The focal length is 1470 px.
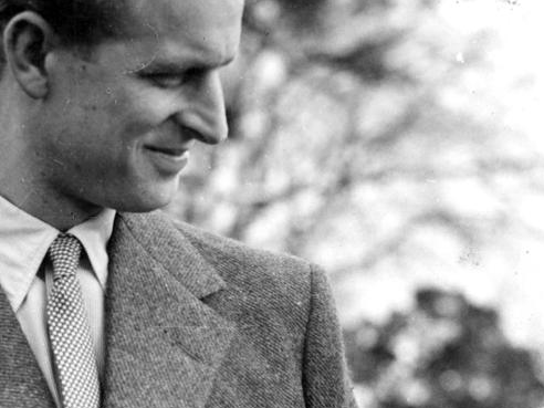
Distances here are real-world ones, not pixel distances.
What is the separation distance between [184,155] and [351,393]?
1.51ft

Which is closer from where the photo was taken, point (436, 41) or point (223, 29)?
point (223, 29)

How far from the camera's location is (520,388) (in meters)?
3.62

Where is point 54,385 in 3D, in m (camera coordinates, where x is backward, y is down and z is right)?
(-1.99, 0.24, -0.29)

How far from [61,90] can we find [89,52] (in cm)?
6

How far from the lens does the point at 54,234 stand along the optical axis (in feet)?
6.66

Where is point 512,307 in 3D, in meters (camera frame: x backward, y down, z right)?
(-3.67, 0.26, 0.60)

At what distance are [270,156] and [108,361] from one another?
77.1 inches

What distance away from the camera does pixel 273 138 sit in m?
3.91

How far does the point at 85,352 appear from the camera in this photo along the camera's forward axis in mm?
1998

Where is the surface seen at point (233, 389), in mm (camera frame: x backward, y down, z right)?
(-2082, 263, -54)

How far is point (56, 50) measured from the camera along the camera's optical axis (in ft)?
6.49

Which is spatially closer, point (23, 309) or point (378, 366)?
point (23, 309)

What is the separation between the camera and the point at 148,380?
199 cm

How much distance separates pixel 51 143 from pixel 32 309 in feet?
0.77

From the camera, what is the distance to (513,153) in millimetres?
3746

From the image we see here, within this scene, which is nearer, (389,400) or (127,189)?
(127,189)

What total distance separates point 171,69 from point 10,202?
303 millimetres

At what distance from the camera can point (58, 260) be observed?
203cm

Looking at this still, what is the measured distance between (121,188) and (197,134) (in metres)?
0.12

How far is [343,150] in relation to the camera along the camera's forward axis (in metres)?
3.90
